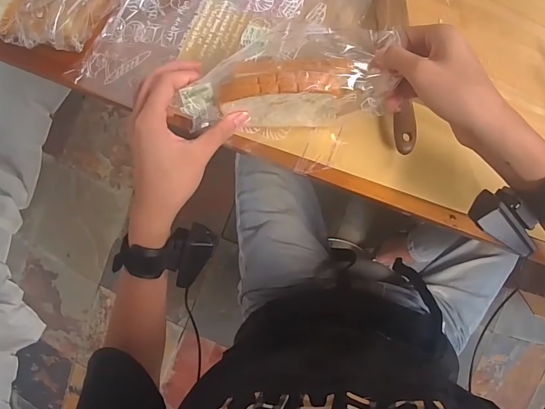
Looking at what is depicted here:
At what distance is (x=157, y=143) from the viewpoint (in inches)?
12.55

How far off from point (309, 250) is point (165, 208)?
30.2cm

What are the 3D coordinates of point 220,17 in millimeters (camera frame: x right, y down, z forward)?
(-57, -200, 387)

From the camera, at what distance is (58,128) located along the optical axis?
1.16 meters

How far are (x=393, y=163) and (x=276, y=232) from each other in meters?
0.24

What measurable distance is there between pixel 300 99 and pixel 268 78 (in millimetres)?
32

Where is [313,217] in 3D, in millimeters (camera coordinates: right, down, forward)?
(67, 21, 643)

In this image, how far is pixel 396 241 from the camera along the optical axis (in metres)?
1.00

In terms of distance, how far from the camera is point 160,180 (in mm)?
329

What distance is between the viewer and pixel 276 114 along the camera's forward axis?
13.68 inches

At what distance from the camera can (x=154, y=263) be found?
37.1cm

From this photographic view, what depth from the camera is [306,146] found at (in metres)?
0.38

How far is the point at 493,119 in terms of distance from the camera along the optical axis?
0.24 meters

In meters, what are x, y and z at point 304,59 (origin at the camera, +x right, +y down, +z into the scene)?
(0.026, -0.116, 0.302)

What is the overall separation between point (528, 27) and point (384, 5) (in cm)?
18.8

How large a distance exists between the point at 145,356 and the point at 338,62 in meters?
0.37

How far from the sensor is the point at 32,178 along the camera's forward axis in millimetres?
1154

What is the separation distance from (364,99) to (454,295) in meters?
0.41
